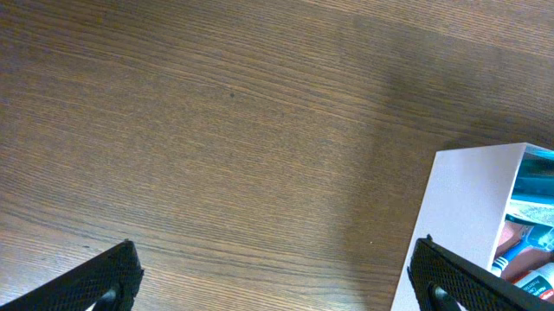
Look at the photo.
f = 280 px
### How far forward is the box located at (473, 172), measured from the fingertips along where the gripper points in inches? Use a full sentence.
Only counting the approach direction, the box is forward of the fingertip plane by 4.4 in.

### Sideways distance, fingertips to the box in inches? Use a full sentence.
I need to move sideways to line up with the box, and the move is 5.8 in right.

